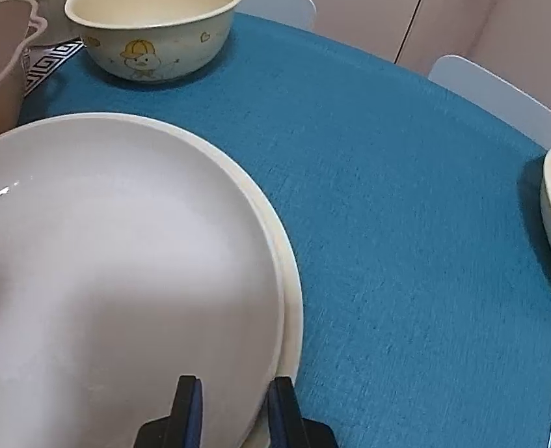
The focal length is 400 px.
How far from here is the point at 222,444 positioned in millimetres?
106

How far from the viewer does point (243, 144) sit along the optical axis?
22.8 cm

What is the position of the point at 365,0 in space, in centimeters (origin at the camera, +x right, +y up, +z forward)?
(28.9, 69.8, 108.1)

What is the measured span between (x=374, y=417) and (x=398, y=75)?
0.251 meters

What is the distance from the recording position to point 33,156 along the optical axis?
16.0cm

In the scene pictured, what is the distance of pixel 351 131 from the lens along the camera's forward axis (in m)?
0.249

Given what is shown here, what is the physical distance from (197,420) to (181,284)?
0.239ft

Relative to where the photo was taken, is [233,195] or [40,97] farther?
[40,97]

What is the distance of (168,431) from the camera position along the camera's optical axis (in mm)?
81

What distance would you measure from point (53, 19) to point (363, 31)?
3.728 feet

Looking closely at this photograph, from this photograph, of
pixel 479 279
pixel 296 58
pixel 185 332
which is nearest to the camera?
pixel 185 332

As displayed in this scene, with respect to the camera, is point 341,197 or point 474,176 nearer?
point 341,197

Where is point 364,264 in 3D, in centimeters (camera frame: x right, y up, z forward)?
(4.5, -2.0, 19.7)

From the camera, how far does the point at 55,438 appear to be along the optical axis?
0.125m

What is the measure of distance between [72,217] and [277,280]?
3.84 inches

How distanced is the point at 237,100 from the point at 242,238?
0.424 feet

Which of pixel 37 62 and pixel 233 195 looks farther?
pixel 37 62

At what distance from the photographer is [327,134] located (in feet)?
0.798

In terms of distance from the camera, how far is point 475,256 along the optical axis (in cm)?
21.3

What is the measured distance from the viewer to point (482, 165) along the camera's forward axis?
25.8 cm

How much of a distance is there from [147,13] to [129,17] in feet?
0.048

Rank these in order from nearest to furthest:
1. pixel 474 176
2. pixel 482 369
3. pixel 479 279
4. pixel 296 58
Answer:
pixel 482 369
pixel 479 279
pixel 474 176
pixel 296 58

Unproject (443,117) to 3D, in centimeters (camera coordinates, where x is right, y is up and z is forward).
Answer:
(12.7, 8.3, 27.7)
